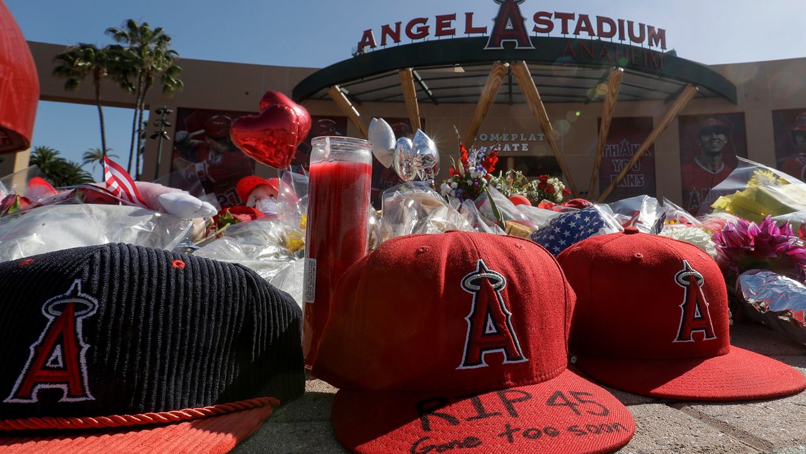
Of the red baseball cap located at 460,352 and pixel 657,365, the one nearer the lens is the red baseball cap located at 460,352.
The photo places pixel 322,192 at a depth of 0.480m.
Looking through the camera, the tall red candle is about 0.479m away.
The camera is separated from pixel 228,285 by 0.365m.
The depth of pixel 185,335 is 0.347m.
